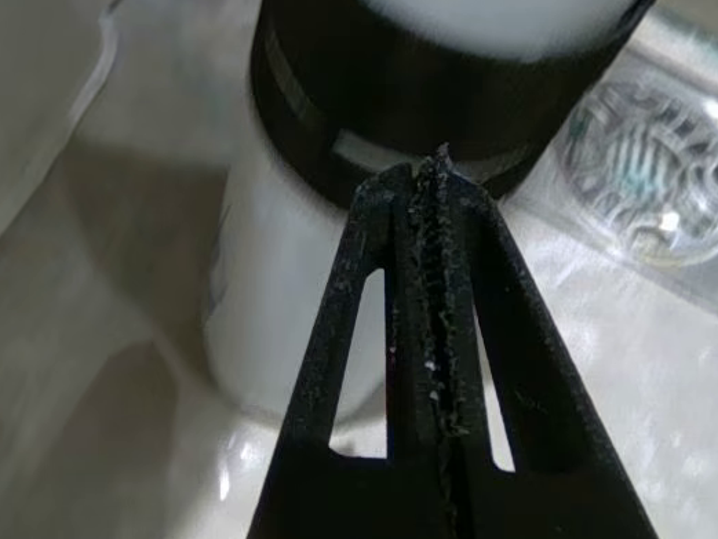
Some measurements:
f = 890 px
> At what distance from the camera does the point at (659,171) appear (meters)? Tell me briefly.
Roughly 0.38 m from the viewpoint.
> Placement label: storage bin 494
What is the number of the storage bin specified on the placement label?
Bin 494
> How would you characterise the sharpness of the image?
The image is rather soft, with noticeable blur in the background.
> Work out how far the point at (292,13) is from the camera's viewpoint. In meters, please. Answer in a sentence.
It's 0.13 m away.
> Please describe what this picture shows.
A dark, slotted gripper with worn, rough edges is positioned in front of a white cylindrical object with a black band, on a pale, shiny surface with a clear, patterned item at the right.
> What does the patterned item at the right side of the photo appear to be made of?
It appears to be made of clear plastic or glass.
